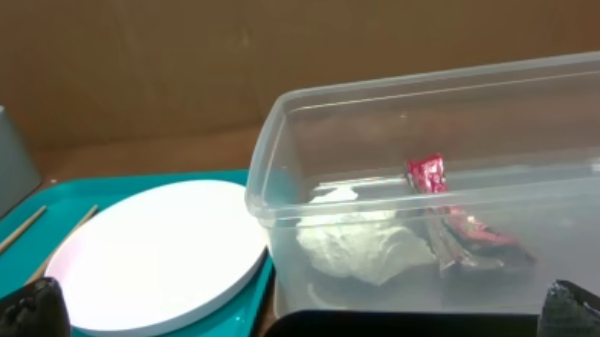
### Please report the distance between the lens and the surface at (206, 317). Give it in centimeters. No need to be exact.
Roughly 36 cm.

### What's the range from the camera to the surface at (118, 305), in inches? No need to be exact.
15 in.

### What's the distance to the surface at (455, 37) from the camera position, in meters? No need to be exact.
The camera is 0.57 m from the surface at (455, 37).

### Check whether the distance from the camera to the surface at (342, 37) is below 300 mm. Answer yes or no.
no

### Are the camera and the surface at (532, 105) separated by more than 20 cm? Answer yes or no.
yes

